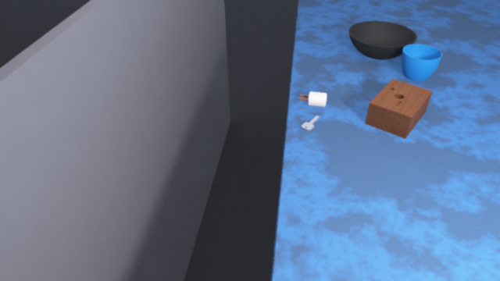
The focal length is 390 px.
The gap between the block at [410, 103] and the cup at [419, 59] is 9.1 cm.
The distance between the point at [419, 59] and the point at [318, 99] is 24.3 cm.
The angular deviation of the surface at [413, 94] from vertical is 90°.
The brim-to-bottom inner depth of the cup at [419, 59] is 5.0 cm.
